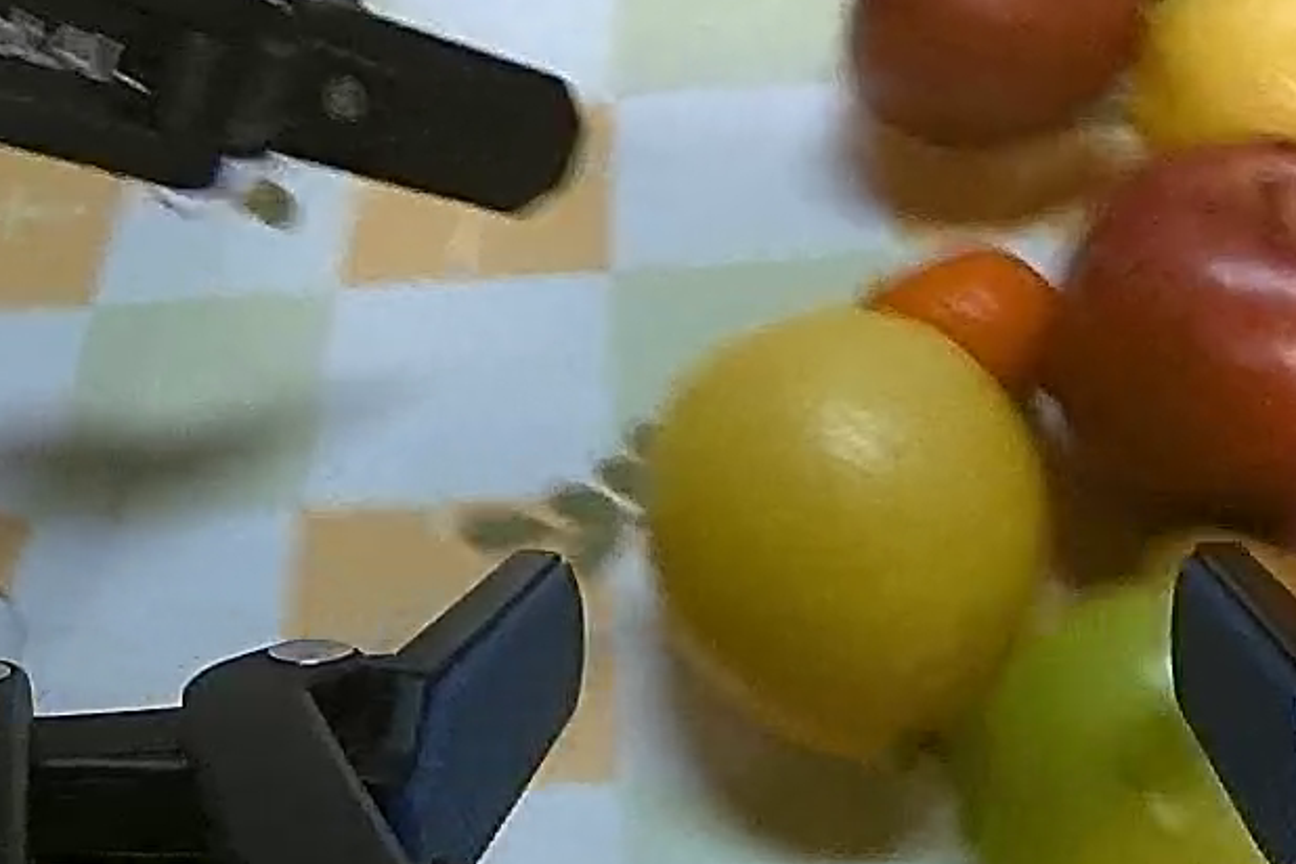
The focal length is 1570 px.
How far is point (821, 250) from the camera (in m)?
0.31
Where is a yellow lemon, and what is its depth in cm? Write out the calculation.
Location: (850, 523)
Edges: (717, 693), (964, 352)
Apparent size = √((964 - 717)² + (693 - 352)²) = 421 px
Real size ≈ 5.8 cm
Depth = focal length · real size / apparent size = 1570 · 5.8 / 421 = 21.6 cm
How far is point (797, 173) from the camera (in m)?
0.32
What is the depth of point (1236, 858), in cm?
17.6
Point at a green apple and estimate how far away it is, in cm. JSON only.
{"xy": [1108, 770], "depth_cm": 17.8}
